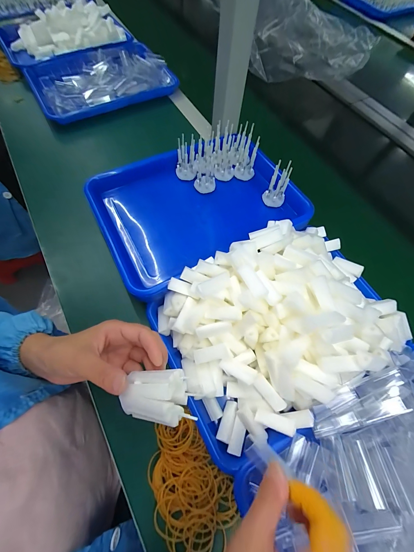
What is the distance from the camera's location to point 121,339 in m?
0.267

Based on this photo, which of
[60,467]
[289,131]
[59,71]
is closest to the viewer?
[60,467]

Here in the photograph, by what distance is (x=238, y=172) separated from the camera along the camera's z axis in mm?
463

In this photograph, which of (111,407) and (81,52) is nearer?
(111,407)

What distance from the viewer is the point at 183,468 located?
28.2 centimetres

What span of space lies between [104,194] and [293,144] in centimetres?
98.4

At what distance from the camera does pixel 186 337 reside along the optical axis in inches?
12.60

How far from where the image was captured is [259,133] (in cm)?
100.3

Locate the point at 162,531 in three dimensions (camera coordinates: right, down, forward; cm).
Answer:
(-5.0, 29.1, 27.2)

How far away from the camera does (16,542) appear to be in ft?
0.603

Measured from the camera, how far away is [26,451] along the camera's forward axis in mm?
222

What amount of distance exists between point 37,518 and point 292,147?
1325 millimetres

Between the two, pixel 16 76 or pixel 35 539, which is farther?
pixel 16 76

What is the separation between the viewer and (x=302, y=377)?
27.9cm

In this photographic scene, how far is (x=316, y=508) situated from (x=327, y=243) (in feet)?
1.122

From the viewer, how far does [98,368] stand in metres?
0.230

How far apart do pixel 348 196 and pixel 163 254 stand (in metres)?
1.260

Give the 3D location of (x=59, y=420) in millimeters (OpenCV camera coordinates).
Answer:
(-173, 170, 281)

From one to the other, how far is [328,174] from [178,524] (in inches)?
56.86

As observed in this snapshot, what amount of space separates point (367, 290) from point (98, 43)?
0.930 metres

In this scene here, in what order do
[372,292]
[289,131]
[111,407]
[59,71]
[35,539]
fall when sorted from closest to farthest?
[35,539] < [111,407] < [372,292] < [59,71] < [289,131]

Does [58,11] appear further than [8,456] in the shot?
Yes

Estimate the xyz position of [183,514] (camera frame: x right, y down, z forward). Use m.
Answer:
(-0.028, 0.276, 0.276)
